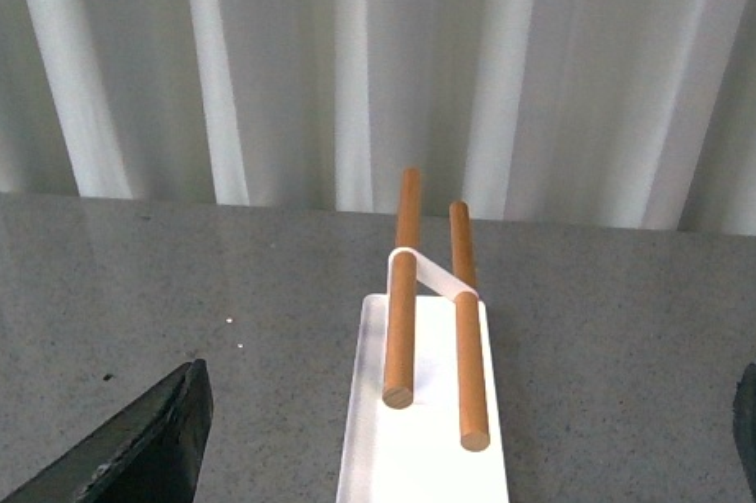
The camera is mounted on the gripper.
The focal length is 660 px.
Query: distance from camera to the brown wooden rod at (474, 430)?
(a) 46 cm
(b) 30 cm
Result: b
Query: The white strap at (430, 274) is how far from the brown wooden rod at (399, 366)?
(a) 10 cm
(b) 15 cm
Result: a
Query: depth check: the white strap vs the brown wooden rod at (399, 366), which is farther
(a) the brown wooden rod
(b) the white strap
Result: b
